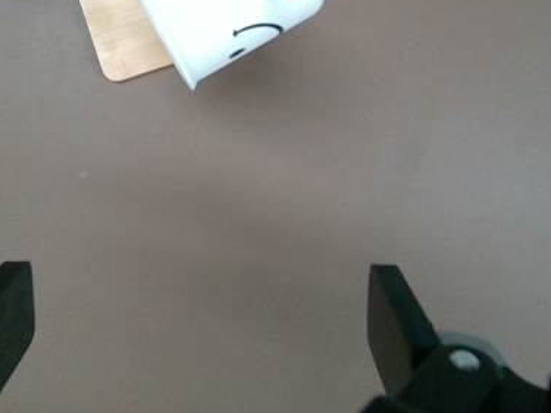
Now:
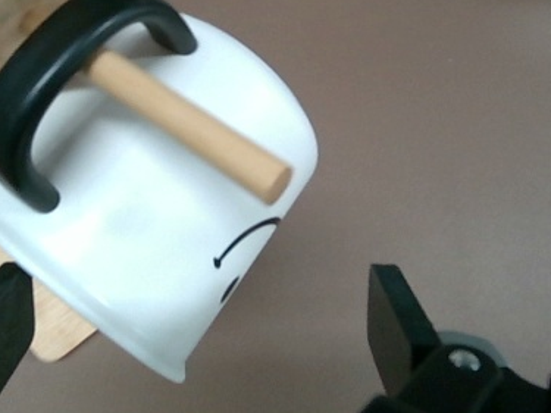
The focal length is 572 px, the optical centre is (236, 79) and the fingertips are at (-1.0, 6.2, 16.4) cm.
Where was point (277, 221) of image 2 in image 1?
[281, 28]
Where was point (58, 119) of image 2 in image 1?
out of view
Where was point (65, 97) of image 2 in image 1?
out of view
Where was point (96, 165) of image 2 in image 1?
out of view
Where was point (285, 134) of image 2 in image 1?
out of view
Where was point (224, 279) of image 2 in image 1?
[235, 44]
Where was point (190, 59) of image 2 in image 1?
out of view
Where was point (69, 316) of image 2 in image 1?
[132, 56]
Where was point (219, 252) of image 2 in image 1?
[238, 27]
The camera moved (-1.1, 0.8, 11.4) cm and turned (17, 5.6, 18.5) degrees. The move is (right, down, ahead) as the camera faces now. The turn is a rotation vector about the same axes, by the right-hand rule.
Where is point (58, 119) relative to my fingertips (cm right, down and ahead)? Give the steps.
Same point in image 1: out of view, so can't triangulate
Estimated depth ≈ 15.9 cm
Right of the camera = (x - centre x) × depth / focal length = (58 - 236) × 15.9 / 572 = -4.9 cm
Down from the camera = (y - centre y) × depth / focal length = (119 - 79) × 15.9 / 572 = 1.1 cm
From the fingertips = (right, down, depth) - fingertips = (-4.9, 1.1, 15.9) - (-1.0, 6.2, 16.4) = (-3.9, -5.1, -0.5) cm
Is that point where the fingertips would close? no
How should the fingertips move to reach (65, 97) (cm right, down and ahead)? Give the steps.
Same point in image 1: out of view, so can't triangulate
Estimated depth ≈ 16.0 cm
Right of the camera = (x - centre x) × depth / focal length = (65 - 236) × 16.0 / 572 = -4.8 cm
Down from the camera = (y - centre y) × depth / focal length = (97 - 79) × 16.0 / 572 = 0.5 cm
From the fingertips = (right, down, depth) - fingertips = (-4.8, 0.5, 16.0) - (-1.0, 6.2, 16.4) = (-3.8, -5.7, -0.4) cm
Is that point where the fingertips would close? no
